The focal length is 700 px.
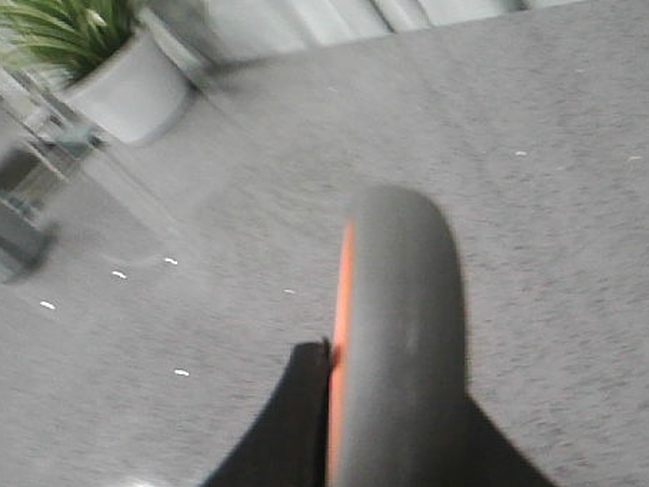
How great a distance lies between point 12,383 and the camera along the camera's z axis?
78.7 cm

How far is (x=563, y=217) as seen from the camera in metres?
0.476

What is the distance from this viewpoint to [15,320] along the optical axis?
0.907 meters

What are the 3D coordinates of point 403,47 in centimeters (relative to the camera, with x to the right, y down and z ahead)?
(9.3, -22.9, 80.4)

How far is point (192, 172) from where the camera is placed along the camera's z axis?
91.9cm

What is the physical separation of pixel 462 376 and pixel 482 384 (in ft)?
1.208

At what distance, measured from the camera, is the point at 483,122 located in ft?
1.992

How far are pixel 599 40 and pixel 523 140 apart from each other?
0.123m

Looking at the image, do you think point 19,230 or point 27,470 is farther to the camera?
point 19,230

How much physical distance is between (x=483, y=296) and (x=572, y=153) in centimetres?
13.7

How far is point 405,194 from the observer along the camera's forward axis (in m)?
0.085

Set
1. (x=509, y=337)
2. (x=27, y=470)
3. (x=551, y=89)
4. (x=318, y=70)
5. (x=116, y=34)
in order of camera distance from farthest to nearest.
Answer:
1. (x=116, y=34)
2. (x=318, y=70)
3. (x=27, y=470)
4. (x=551, y=89)
5. (x=509, y=337)

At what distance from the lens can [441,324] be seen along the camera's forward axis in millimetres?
71

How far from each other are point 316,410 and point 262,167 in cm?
72.6

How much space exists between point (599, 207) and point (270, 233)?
0.329 metres

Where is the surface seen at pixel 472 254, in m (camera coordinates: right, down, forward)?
(0.107, 0.008, 0.503)

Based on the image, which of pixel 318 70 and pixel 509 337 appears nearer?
pixel 509 337

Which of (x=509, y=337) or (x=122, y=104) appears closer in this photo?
(x=509, y=337)

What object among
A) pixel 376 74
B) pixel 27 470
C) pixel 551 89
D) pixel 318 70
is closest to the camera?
pixel 551 89

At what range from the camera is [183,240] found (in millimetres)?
791

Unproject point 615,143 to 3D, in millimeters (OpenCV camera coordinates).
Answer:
(211, -72, 494)

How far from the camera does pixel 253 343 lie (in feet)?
1.917

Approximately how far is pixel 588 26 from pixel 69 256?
70.5 cm
